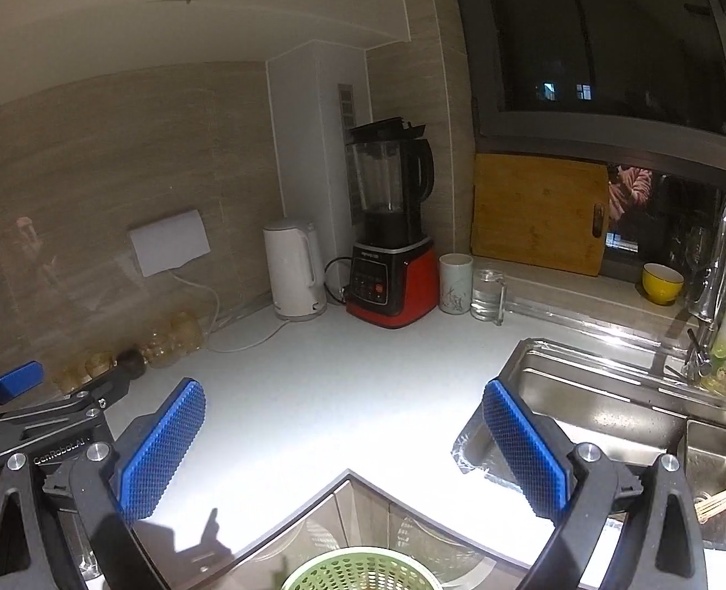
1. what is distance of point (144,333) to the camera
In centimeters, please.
Around 71.1 cm.
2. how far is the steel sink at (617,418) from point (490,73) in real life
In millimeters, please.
936 mm
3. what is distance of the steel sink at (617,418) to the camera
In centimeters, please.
Roughly 57.7 cm from the viewpoint.
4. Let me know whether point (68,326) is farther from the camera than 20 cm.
yes
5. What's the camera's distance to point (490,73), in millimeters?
Approximately 732 mm.
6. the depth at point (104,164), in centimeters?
Roughly 54.5 cm from the viewpoint.
